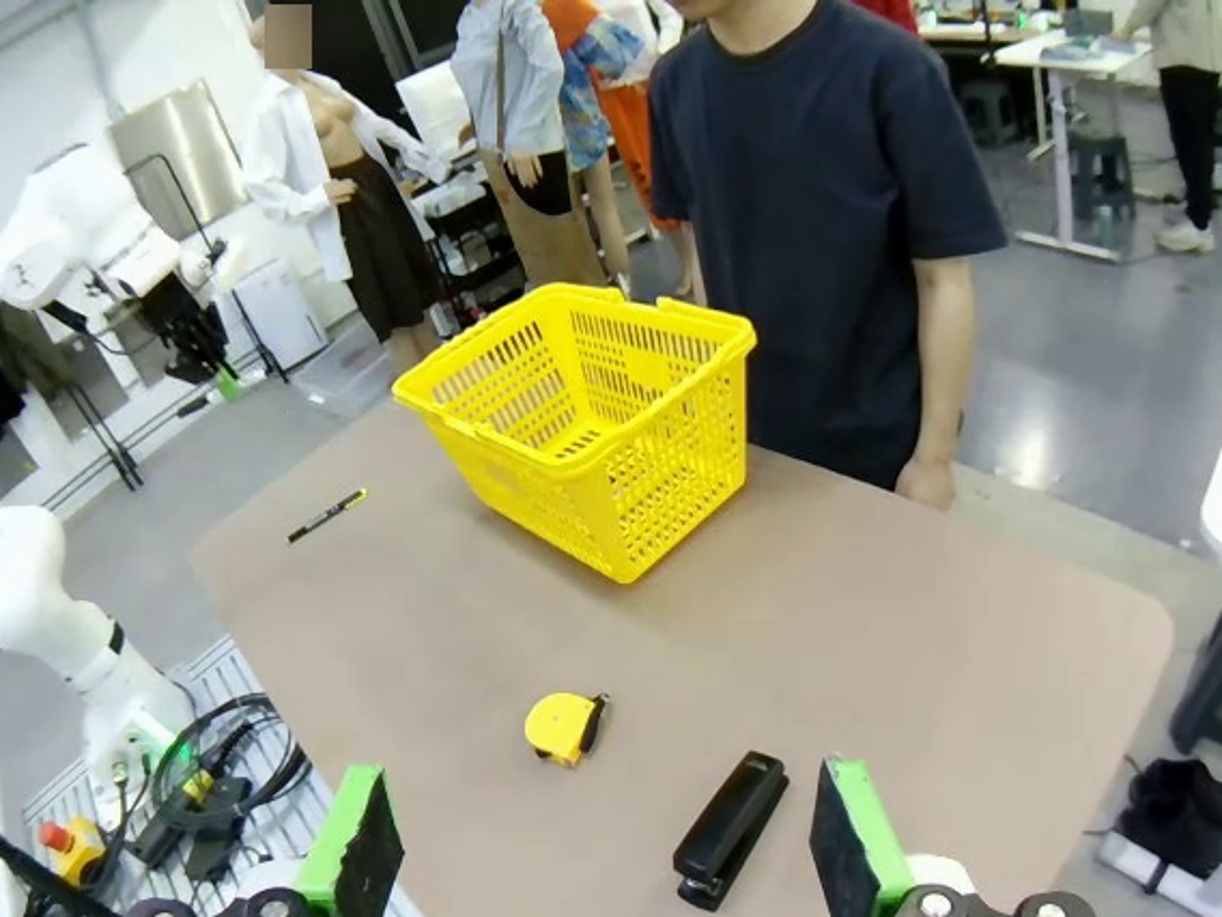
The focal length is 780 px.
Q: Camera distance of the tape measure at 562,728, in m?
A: 0.644 m
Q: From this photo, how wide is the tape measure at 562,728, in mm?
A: 64 mm
